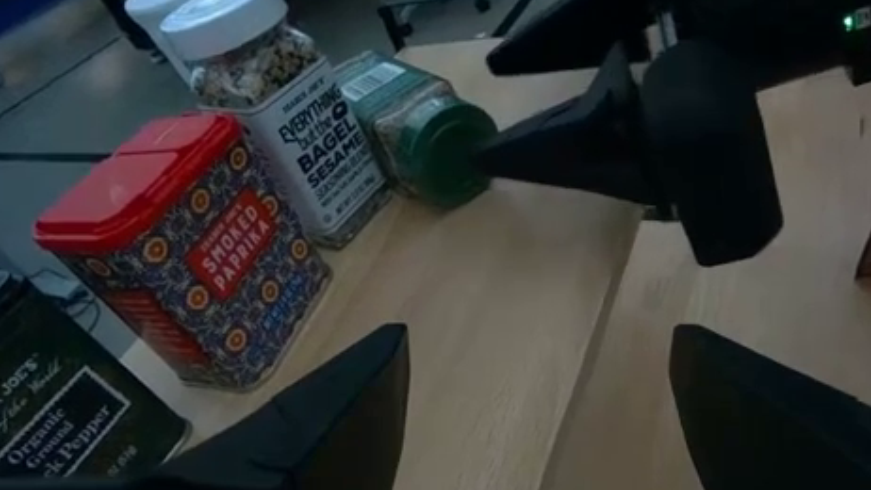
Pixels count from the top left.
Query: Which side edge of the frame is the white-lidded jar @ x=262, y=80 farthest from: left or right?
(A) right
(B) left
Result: A
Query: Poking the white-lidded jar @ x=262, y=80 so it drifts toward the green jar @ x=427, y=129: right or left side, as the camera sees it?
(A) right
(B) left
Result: B
